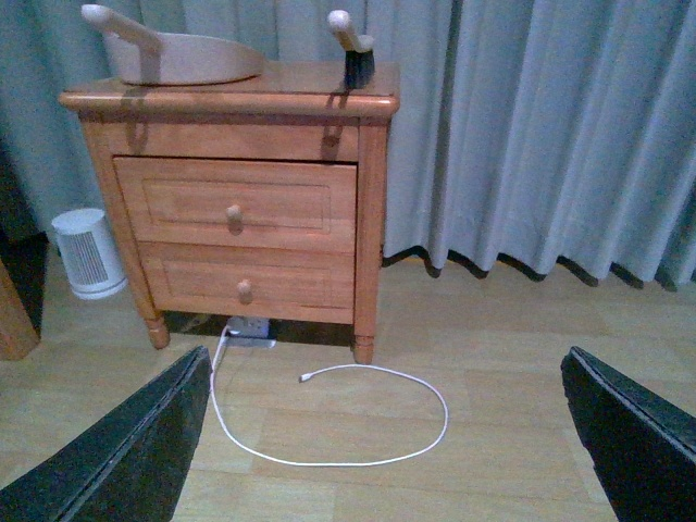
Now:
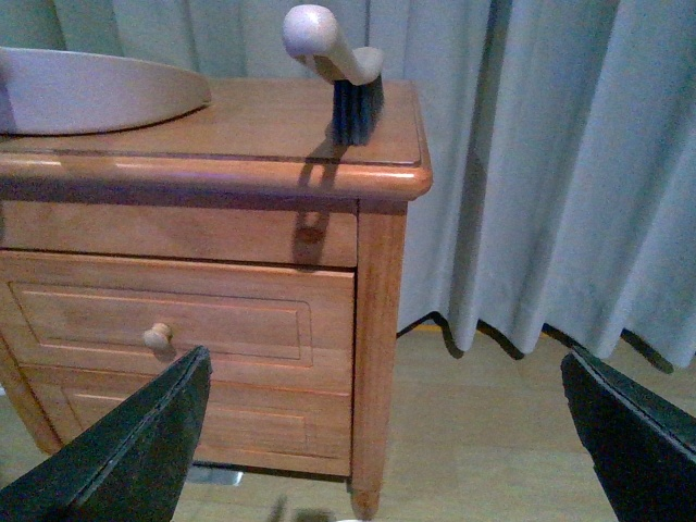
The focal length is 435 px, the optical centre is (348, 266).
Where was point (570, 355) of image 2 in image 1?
on the gripper
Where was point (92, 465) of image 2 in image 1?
on the gripper
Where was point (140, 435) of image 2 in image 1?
on the gripper
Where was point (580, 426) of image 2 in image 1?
on the gripper
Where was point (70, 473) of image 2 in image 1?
on the gripper
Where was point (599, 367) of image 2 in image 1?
on the gripper
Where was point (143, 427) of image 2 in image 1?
on the gripper
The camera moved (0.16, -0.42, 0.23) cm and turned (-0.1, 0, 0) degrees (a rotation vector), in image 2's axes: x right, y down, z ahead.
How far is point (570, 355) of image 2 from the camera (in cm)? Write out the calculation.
In image 1: it moves with the camera, so can't triangulate
Depth by eye ≈ 10.0 cm
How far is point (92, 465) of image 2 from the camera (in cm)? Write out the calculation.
In image 1: it moves with the camera, so can't triangulate
Depth by eye ≈ 6.5 cm
